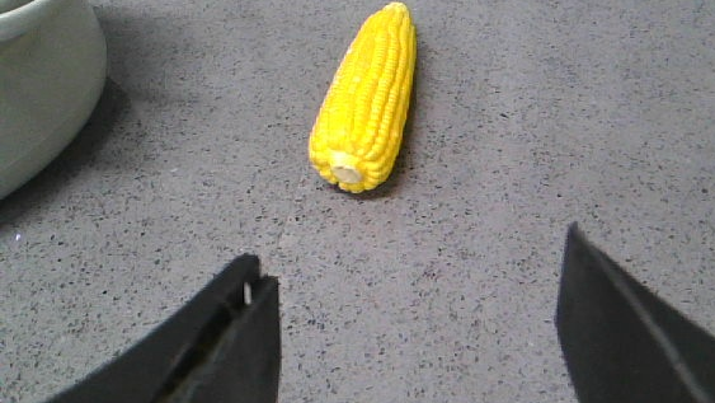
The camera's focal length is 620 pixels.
**Can the hand, opened 7 centimetres, get around the corn? Answer yes or no.**
yes

**What's the distance from my viewpoint to the corn (centimetres)? Round it. Number only.**
35

